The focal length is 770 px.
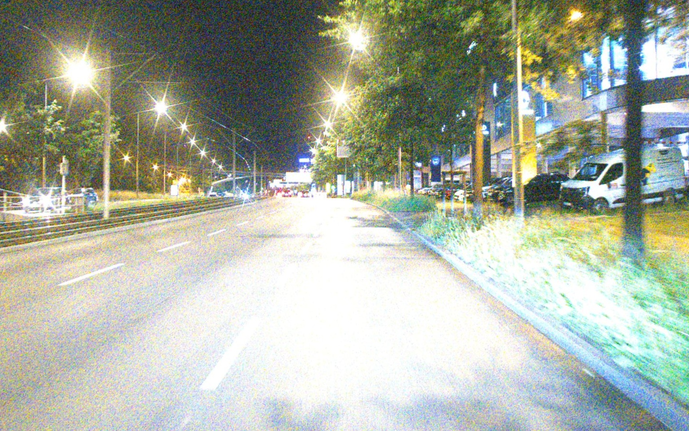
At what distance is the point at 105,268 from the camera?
13.7 meters

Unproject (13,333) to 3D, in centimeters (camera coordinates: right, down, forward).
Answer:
(-331, 113, 787)

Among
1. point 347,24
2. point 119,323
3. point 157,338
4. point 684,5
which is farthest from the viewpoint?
point 347,24

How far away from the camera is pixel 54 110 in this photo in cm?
6620

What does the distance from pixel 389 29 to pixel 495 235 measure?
8.11 m

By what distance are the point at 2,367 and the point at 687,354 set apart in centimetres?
539

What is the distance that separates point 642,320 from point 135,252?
12.7 m

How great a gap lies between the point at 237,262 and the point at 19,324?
6920 millimetres

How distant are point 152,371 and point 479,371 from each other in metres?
2.69

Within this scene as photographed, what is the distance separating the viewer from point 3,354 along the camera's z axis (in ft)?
23.0

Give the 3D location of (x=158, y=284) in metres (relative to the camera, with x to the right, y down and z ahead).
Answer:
(-2.79, 0.98, 11.72)

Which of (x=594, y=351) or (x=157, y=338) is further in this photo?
(x=157, y=338)

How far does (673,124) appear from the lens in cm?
4946

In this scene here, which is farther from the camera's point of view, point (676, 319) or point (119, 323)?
point (119, 323)

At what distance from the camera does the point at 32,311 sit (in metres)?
9.32

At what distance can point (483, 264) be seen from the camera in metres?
13.3

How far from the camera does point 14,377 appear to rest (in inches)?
245

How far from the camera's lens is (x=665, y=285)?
799cm

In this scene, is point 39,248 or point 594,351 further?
point 39,248

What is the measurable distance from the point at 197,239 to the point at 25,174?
49028 millimetres

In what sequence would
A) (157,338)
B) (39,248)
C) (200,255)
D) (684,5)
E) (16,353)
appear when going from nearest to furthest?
1. (16,353)
2. (157,338)
3. (684,5)
4. (200,255)
5. (39,248)

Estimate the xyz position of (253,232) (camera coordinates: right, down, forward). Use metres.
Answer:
(-2.89, 0.50, 24.81)

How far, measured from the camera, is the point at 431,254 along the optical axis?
17409 mm
